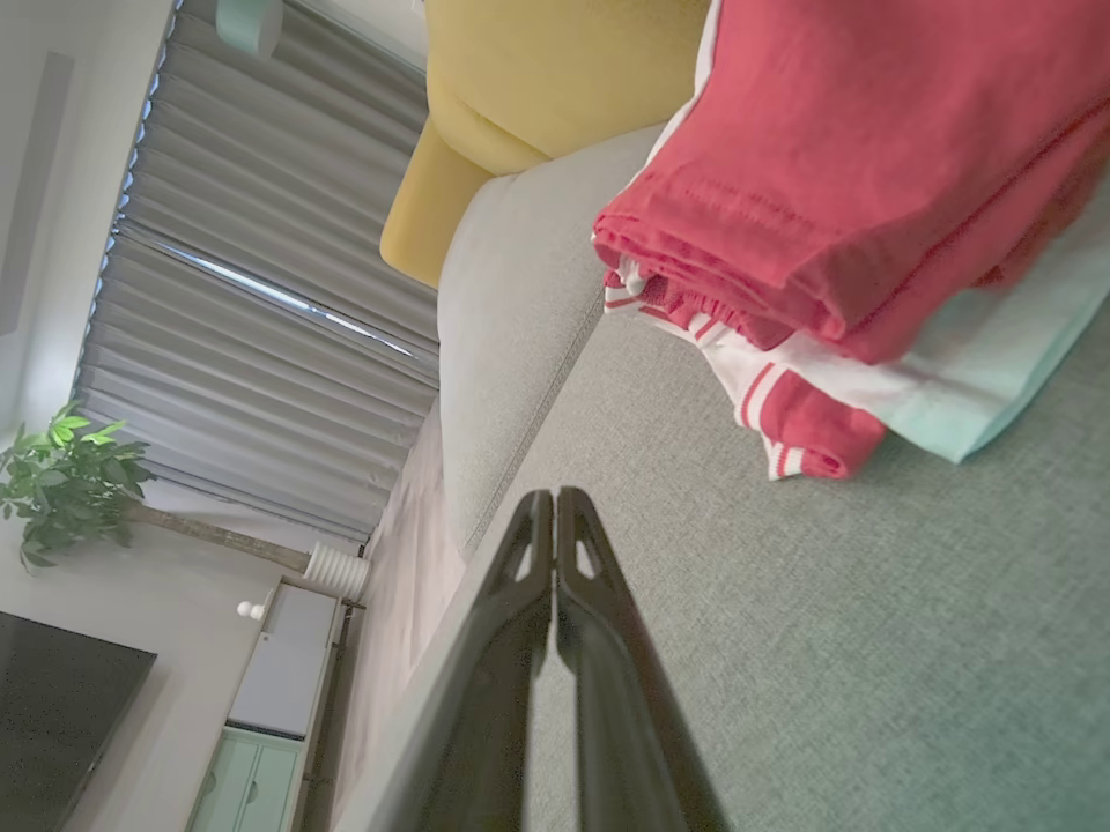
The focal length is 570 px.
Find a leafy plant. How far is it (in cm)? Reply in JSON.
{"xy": [72, 472], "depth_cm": 283.9}
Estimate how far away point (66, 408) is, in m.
3.43
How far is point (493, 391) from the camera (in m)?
0.69
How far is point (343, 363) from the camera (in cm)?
368.6
